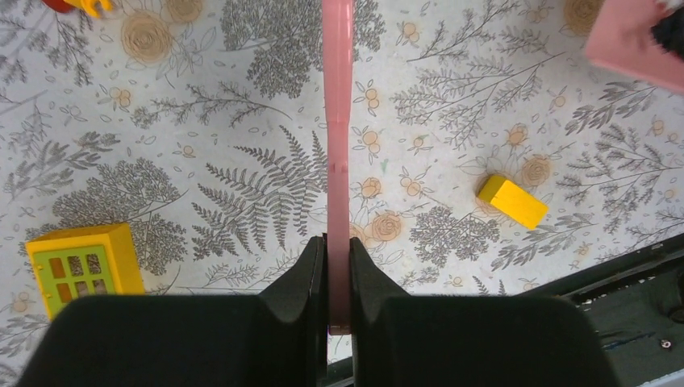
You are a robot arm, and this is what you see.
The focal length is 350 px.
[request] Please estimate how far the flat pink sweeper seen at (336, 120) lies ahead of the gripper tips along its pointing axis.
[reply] 14 mm
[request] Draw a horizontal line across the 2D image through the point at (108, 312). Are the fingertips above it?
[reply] yes
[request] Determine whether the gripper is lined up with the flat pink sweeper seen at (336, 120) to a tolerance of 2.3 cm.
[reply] no
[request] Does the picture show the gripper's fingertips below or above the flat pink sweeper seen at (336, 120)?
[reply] below
